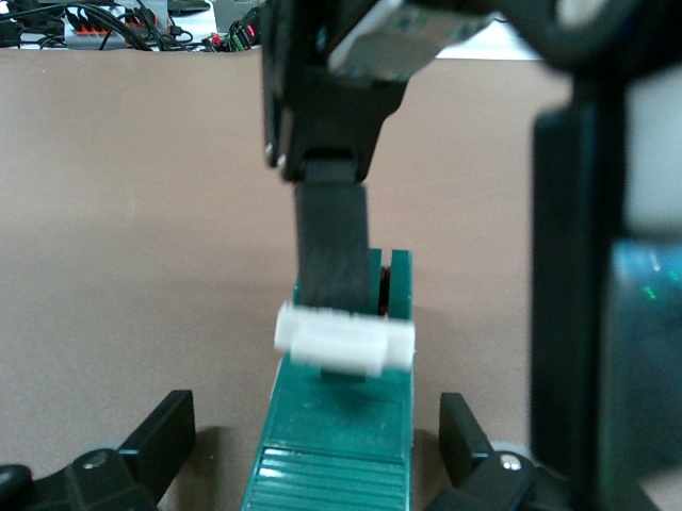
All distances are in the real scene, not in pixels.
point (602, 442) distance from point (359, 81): 3.9 in.
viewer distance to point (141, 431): 4.8 in.
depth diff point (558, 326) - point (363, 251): -1.8 in.
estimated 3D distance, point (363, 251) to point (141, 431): 3.4 in.
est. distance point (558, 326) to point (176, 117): 16.1 in.
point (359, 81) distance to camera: 4.4 in.
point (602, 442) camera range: 3.1 in.
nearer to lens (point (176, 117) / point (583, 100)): Point (583, 100).
